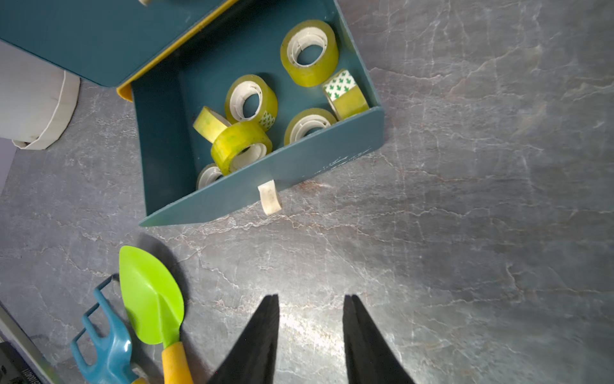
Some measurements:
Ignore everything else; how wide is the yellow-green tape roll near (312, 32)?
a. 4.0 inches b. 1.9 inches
b

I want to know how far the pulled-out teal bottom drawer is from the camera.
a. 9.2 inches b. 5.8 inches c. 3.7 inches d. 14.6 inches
a

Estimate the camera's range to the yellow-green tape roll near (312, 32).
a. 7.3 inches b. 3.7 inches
a

